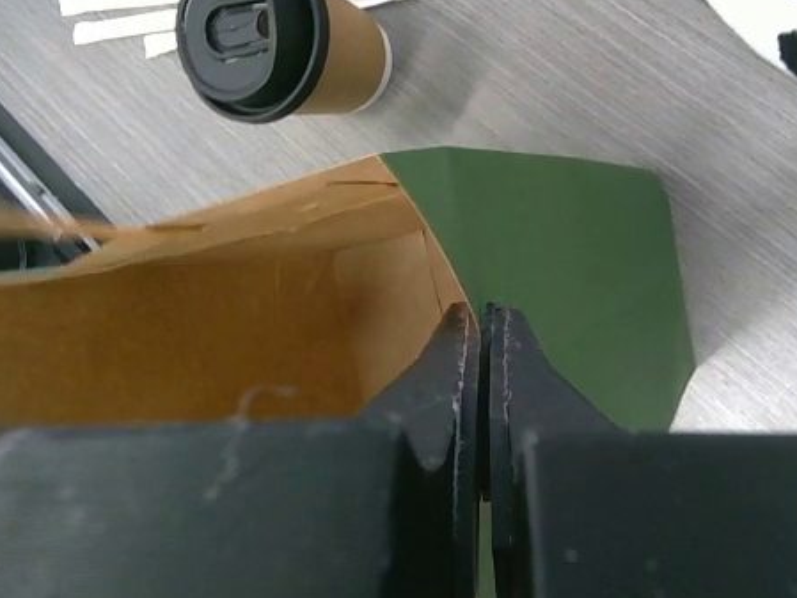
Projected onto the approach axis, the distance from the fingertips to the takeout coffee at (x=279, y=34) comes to 8 in.
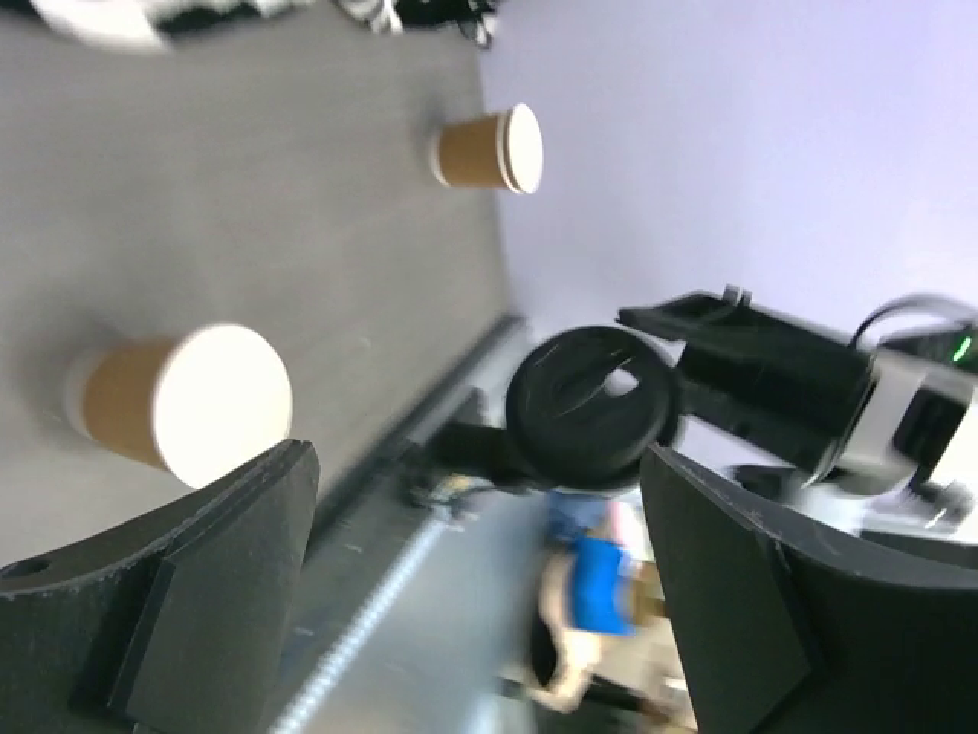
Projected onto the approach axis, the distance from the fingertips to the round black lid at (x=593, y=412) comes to 4 in.
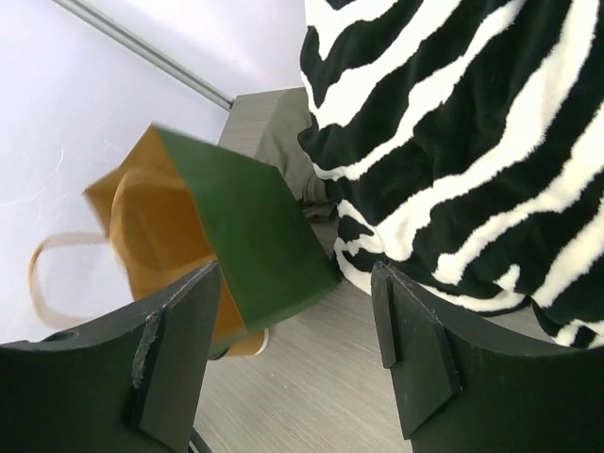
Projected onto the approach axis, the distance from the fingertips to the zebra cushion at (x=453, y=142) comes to 6 in.
